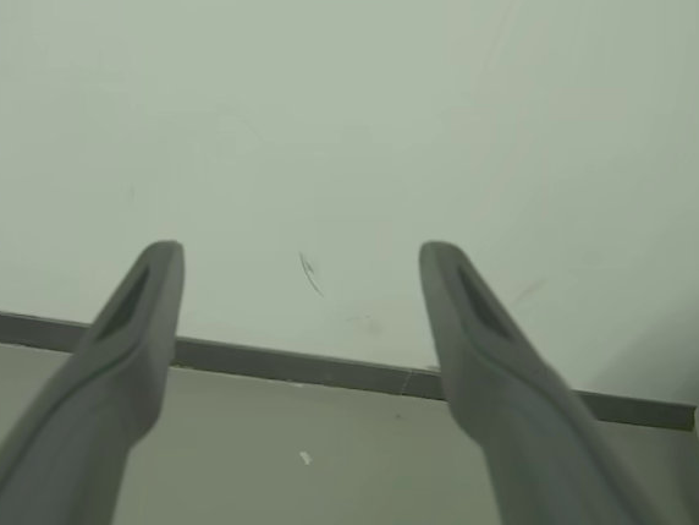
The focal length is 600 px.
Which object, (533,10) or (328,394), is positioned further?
(328,394)

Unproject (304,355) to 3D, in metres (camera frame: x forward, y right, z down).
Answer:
(0.758, -0.056, 0.112)

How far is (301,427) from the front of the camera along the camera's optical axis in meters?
0.704

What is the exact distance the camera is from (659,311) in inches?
28.78

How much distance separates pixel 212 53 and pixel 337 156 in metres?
0.158

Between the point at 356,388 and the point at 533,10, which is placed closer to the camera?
the point at 533,10

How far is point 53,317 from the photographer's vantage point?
70.8 centimetres

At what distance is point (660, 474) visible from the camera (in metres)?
0.777

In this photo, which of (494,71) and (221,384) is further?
(221,384)

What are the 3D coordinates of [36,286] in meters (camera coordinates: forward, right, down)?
(0.680, -0.363, 0.029)

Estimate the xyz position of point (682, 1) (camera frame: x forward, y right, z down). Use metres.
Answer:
(0.504, 0.290, -0.225)

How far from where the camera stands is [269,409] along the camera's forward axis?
711 millimetres

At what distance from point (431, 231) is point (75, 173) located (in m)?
0.378

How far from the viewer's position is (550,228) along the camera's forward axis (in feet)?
2.138

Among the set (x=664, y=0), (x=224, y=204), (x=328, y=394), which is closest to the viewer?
(x=664, y=0)

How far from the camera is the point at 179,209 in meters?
0.622

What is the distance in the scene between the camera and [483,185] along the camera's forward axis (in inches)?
24.25

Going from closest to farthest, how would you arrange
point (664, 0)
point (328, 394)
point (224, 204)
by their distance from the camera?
point (664, 0)
point (224, 204)
point (328, 394)

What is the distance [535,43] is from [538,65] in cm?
2.1

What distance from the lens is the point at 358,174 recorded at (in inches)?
23.78

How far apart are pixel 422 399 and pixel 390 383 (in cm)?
4.4

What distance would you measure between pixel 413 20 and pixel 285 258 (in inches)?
11.46

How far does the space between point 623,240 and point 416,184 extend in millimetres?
239
